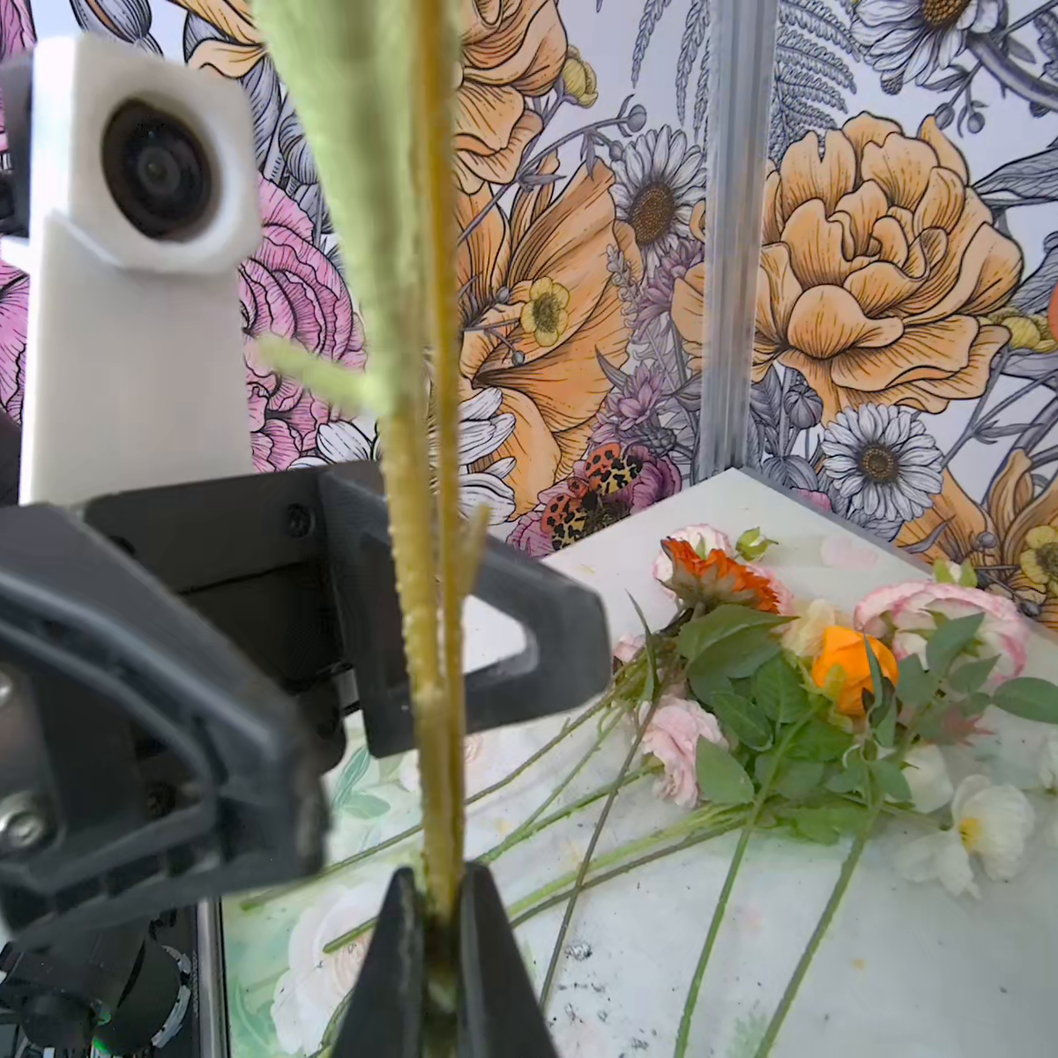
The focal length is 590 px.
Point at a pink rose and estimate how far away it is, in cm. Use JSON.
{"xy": [678, 725], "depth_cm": 44.6}
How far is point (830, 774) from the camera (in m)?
0.427
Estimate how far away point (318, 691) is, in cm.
14.6
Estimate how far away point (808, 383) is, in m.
0.659
